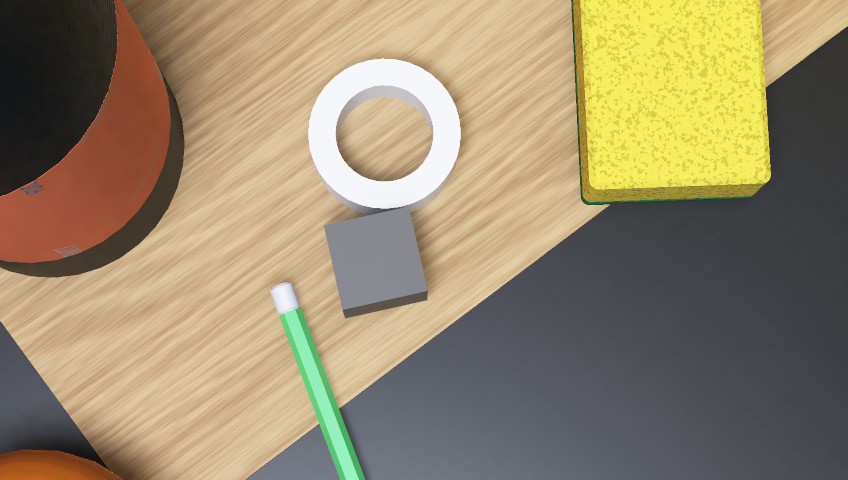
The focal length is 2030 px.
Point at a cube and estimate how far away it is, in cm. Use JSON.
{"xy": [376, 262], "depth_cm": 64.6}
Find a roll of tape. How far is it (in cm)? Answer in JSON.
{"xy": [367, 88], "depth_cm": 66.3}
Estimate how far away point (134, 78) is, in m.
0.558
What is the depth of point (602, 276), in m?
0.677
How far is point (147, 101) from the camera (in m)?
0.586
